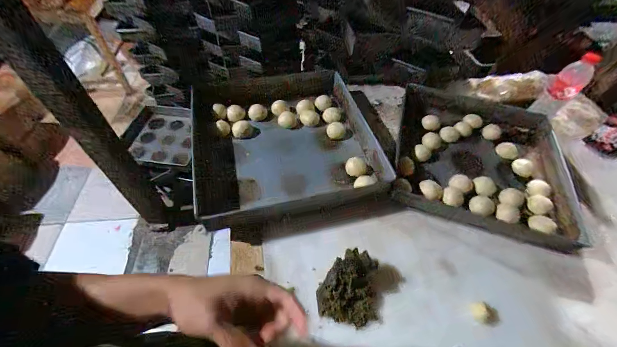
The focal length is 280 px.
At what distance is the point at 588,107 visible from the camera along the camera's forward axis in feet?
3.109

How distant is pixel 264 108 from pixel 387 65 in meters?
0.420

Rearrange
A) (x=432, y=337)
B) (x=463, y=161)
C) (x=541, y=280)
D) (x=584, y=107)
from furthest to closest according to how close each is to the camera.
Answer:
1. (x=584, y=107)
2. (x=463, y=161)
3. (x=541, y=280)
4. (x=432, y=337)

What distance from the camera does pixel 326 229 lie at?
597mm

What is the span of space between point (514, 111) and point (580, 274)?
488 mm

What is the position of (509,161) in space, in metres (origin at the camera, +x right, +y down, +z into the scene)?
(0.553, -0.033, 0.756)

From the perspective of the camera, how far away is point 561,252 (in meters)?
0.584

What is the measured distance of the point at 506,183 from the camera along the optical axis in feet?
2.342

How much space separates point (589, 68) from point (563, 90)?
0.067 m

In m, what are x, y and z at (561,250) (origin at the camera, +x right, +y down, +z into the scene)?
(0.527, 0.161, 0.575)

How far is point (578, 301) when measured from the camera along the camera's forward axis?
1.746ft

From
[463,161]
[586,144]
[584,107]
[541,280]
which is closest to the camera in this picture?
[541,280]

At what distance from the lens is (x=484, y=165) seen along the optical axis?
739 mm

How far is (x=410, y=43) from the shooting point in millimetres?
816

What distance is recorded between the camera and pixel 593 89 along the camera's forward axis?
948 mm

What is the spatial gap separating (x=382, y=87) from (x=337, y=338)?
0.747 m

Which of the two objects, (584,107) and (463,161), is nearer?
(463,161)

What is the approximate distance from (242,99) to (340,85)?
0.317m

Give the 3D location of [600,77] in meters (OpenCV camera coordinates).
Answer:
(0.991, -0.327, 0.934)

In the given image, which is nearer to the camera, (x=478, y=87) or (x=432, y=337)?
(x=432, y=337)

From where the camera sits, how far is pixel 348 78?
2.941 ft

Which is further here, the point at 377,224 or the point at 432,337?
the point at 377,224

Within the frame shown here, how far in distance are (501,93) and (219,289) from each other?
0.967 metres
